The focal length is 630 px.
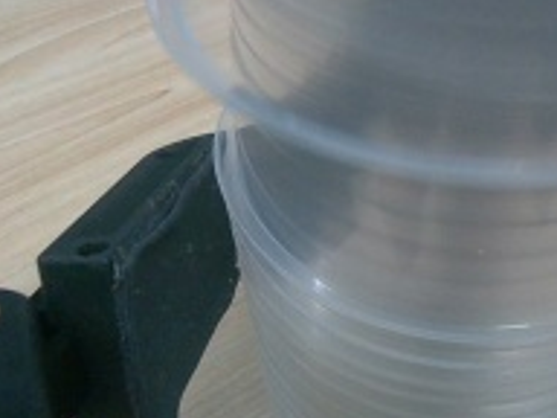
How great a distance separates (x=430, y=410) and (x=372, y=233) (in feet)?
0.090

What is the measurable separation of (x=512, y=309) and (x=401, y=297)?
14 mm

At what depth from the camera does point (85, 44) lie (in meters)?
0.289

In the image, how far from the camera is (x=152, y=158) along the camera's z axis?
0.311 ft

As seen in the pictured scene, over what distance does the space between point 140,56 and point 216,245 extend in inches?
8.10

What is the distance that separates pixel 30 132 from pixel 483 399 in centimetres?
21.1

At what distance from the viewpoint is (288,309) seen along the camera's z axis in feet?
0.293

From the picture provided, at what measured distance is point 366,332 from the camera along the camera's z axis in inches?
3.18

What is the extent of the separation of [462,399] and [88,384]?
46mm

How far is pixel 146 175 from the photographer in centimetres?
8.9

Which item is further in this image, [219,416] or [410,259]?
[219,416]

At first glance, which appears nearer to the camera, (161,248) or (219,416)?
(161,248)

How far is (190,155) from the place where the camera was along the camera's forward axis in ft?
0.305

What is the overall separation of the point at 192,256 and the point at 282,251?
1.2cm

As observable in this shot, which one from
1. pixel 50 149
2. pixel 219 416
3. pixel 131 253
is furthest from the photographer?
pixel 50 149

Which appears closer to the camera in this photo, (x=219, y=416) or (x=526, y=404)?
(x=526, y=404)

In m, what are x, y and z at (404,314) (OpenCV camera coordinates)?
(0.016, 0.013, 0.079)

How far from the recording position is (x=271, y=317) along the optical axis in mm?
95

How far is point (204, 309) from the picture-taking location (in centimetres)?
9.0

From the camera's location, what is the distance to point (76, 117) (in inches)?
9.97

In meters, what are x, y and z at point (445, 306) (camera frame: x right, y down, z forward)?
(0.021, 0.012, 0.077)

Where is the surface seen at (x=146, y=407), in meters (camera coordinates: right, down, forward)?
(-0.014, 0.022, 0.077)

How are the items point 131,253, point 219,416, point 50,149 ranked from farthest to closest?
1. point 50,149
2. point 219,416
3. point 131,253
